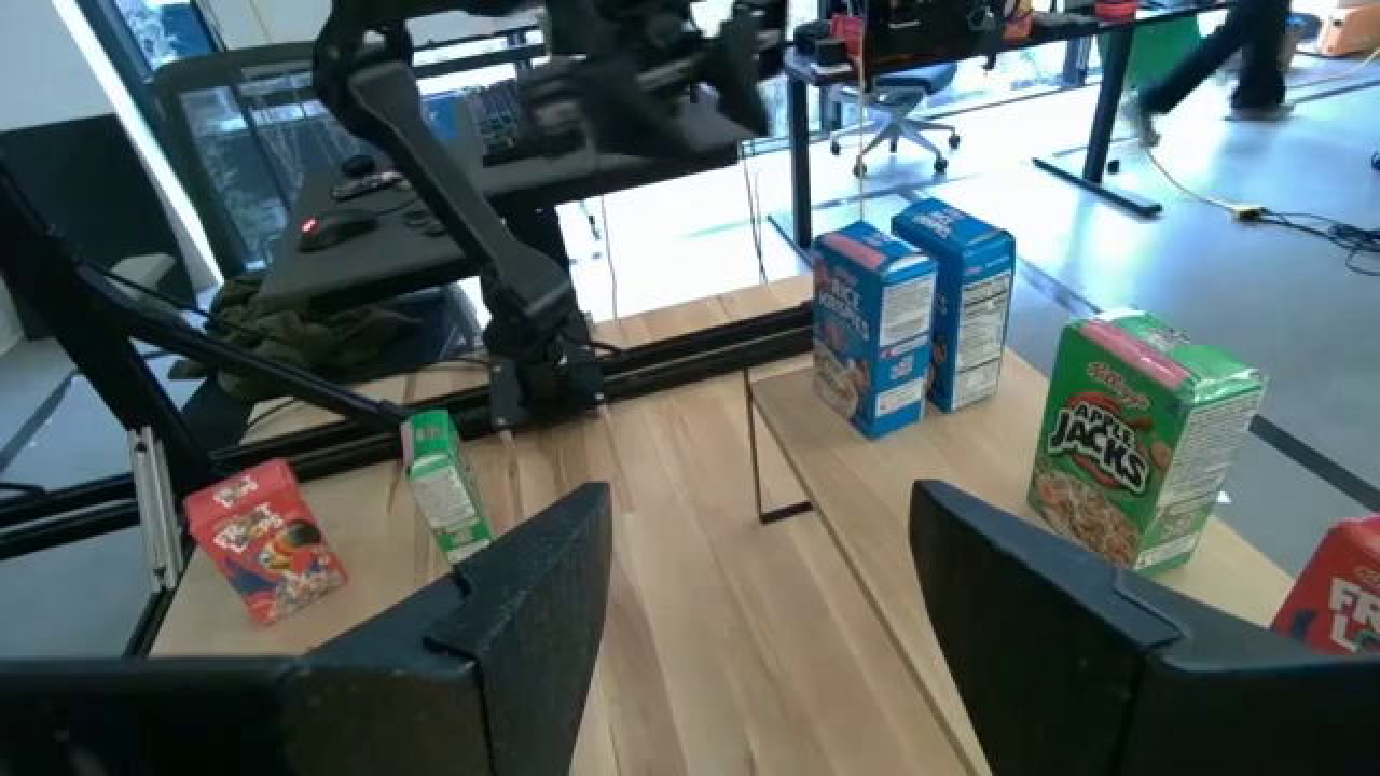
closer to camera (the red box at pixel 251,520 vs the green cereal box at pixel 1156,397):
the green cereal box
max dimension of the blue box at pixel 874,276:
0.135 meters
estimated 3D distance, the red box at pixel 251,520 to the green cereal box at pixel 1156,397:
0.609 meters
